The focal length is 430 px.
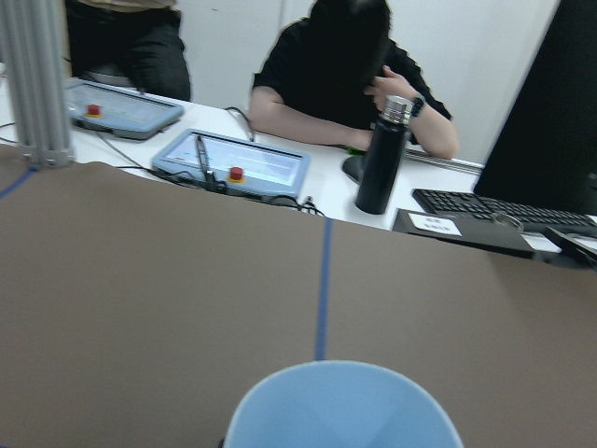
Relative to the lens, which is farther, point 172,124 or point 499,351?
point 172,124

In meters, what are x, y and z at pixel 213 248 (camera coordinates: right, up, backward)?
(-0.101, -0.031, -0.511)

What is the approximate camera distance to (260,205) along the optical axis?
61.8 cm

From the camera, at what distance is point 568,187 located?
0.701m

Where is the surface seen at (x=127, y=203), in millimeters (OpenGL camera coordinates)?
(-222, 24, -557)

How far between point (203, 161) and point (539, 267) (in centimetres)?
59.9

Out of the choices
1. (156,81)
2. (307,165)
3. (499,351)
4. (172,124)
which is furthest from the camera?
(156,81)

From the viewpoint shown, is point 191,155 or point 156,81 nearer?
point 191,155

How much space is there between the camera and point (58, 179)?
0.574 meters

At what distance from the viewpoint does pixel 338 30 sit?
40.05 inches

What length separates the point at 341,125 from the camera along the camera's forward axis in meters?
1.140

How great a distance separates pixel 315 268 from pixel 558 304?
31.5cm

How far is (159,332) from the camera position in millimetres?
390

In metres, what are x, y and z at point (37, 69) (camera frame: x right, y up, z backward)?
(-0.322, 0.189, -0.529)

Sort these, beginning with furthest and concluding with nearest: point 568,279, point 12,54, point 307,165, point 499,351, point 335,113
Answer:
point 335,113, point 307,165, point 568,279, point 12,54, point 499,351

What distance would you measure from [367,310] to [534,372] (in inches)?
6.92

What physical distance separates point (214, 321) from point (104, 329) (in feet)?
0.318

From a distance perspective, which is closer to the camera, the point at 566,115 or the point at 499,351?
the point at 499,351

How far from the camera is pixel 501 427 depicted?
1.219ft

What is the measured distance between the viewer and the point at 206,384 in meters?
0.354

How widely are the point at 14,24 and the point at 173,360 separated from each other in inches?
17.13

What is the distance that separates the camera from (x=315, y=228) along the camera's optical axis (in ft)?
1.946

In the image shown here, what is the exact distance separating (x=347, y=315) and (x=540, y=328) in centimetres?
23.4
